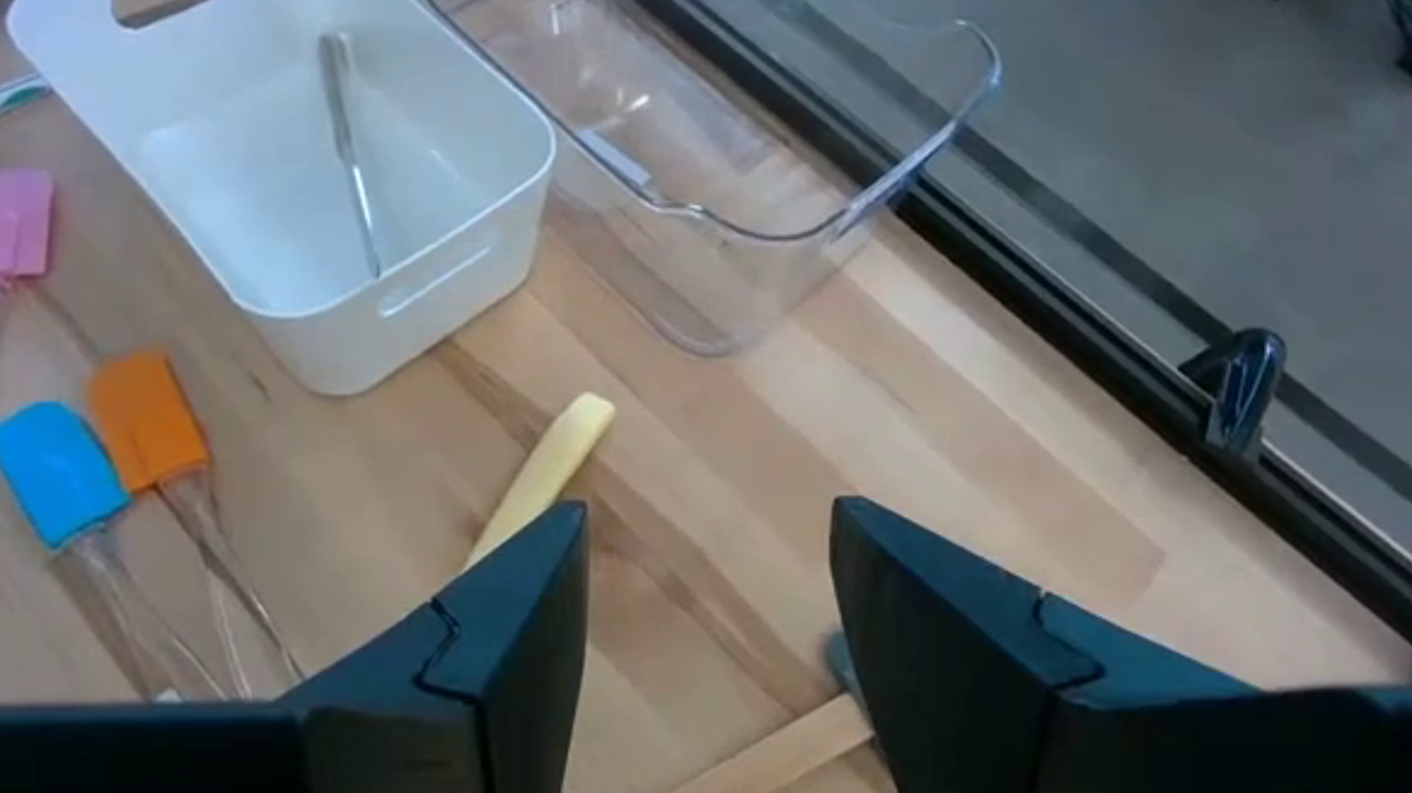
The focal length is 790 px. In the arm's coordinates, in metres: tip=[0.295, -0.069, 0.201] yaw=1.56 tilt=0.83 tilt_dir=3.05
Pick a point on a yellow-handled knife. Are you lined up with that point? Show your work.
Yellow-handled knife: pixel (547, 460)
Spot straight below the gripper: (636, 707)
Gap right in the image: about -0.039 m
Gap up in the image: about 0.096 m
Image right, in the arm's axes = (cos(yaw), sin(yaw)) = (cos(1.56), sin(1.56)) = (0.011, 1.000)
Image up, in the arm's axes = (-sin(yaw), cos(yaw)) = (-1.000, 0.011)
Move = gap right * image right + gap up * image up = -0.039 * (0.011, 1.000) + 0.096 * (-1.000, 0.011) = (-0.096, -0.038) m
New position = tip + move = (0.295, -0.069) + (-0.096, -0.038) = (0.199, -0.107) m
Length of the move = sqrt((-0.096)^2 + (-0.038)^2) = 0.103 m
Lined up (within 0.02 m)? 0.103 >= 0.02, so no
